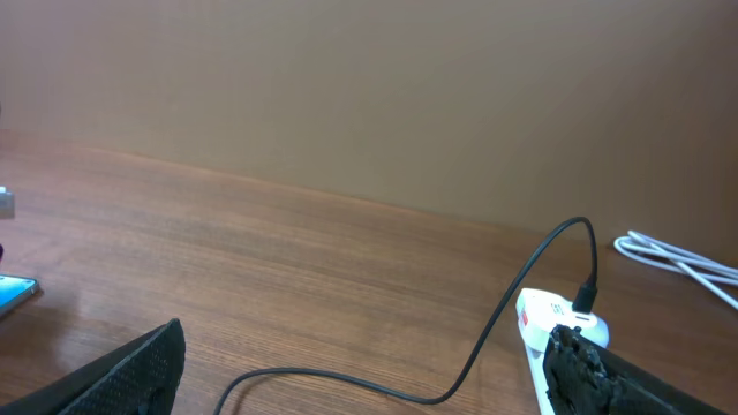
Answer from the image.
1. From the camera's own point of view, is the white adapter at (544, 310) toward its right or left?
Right
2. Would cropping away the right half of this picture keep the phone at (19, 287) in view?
Yes
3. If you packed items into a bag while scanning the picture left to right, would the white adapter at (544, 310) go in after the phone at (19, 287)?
Yes
